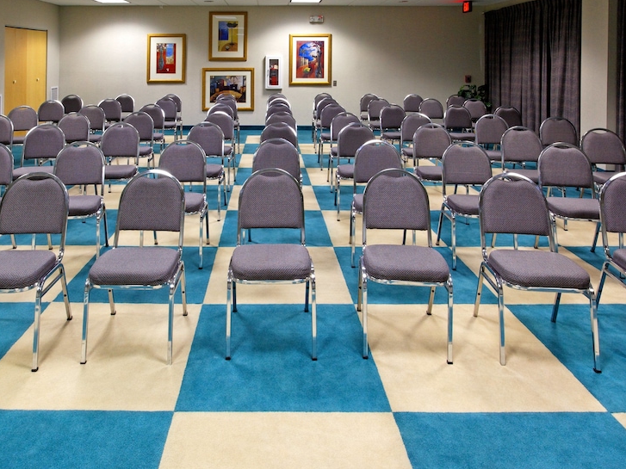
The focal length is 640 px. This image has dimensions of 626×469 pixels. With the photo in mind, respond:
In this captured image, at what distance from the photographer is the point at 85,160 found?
5995 mm

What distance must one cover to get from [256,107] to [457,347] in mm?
13866

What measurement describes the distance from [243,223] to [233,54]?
1327cm

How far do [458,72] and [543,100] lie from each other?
186 inches

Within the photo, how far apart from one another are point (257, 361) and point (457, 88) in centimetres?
1465

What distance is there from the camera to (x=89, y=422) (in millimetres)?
3077

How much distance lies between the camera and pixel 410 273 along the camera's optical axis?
3.75 meters

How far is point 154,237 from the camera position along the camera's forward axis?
623 centimetres

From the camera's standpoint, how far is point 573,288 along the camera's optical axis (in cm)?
364

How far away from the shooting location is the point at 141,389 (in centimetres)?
343

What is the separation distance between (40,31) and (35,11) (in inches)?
21.8

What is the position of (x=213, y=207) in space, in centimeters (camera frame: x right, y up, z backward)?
(-121, 33, -787)

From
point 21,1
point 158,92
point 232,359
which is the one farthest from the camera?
point 158,92

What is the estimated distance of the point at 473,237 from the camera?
6594 mm

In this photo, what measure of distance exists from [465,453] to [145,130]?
24.9ft

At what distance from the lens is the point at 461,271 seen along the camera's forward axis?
18.0 ft

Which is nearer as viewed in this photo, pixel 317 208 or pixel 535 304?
pixel 535 304

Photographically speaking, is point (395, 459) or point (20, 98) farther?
point (20, 98)

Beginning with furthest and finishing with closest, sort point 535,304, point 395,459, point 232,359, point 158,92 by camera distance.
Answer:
point 158,92 → point 535,304 → point 232,359 → point 395,459

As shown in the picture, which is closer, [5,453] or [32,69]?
[5,453]

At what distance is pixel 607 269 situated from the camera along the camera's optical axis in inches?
166

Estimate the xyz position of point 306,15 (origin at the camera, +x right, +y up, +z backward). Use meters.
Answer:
(-0.17, 5.63, -16.52)

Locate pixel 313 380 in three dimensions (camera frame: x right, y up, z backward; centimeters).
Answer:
(1, -81, -353)
